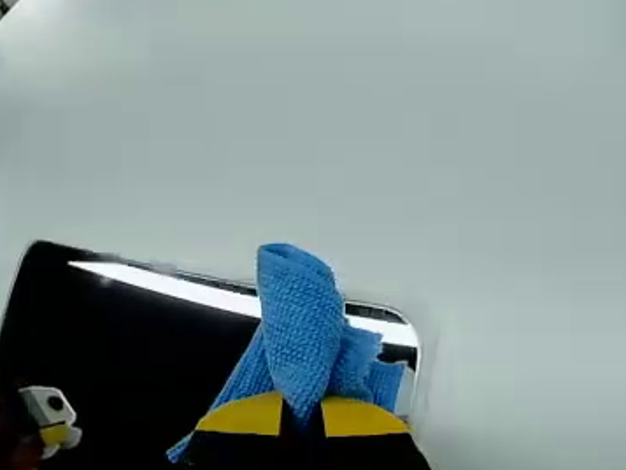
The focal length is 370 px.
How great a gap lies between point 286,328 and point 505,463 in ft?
0.34

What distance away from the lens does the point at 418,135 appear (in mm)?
174

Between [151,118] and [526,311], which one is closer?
[526,311]

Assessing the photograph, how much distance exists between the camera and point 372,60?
201mm

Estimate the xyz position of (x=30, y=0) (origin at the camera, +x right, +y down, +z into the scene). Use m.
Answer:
(-0.569, -0.487, 0.474)

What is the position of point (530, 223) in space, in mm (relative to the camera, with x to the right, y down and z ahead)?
(99, -5, 147)

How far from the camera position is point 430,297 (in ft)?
0.47

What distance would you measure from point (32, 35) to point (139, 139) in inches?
15.54

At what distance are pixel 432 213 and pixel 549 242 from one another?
58mm

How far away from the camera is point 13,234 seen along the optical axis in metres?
0.20

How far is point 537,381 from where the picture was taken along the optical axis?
0.12 metres

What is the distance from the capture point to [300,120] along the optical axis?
0.19m

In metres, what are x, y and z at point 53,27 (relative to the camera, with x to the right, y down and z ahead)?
(-0.338, -0.279, 0.341)

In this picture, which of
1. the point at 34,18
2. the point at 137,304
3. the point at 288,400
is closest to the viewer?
the point at 288,400

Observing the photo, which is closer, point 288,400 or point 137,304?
point 288,400

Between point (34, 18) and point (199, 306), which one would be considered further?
point (34, 18)

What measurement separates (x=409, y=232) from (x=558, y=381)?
0.305 feet

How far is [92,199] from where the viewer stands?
0.633ft

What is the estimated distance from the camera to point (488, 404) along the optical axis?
4.76 inches

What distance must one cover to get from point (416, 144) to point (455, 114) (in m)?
0.03

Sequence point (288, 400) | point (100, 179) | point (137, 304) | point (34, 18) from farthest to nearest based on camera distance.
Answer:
point (34, 18)
point (100, 179)
point (137, 304)
point (288, 400)

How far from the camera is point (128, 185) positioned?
191 mm

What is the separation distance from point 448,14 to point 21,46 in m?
0.54
